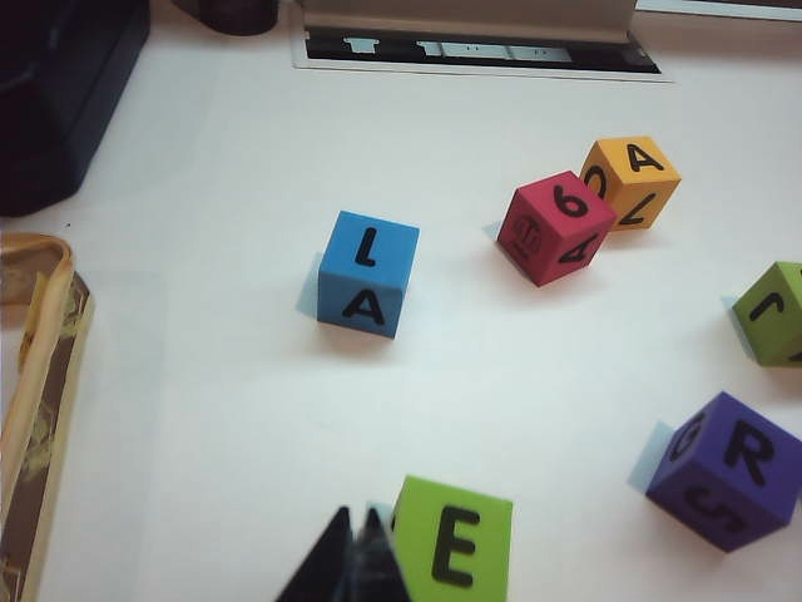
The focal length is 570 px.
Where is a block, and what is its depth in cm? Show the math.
Location: (367, 275)
Opposite edges: (352, 327), (376, 219)
Size in pixels = √((376 - 352)² + (327 - 219)²) = 111 px
Physical size ≈ 6.8 cm
Distance = focal length × physical size / size in pixels = 570 × 6.8 / 111 = 34.9 cm
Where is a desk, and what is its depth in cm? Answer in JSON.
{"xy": [226, 414], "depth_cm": 31.3}
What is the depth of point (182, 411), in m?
0.31
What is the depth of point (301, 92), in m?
0.51
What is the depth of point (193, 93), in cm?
48.2
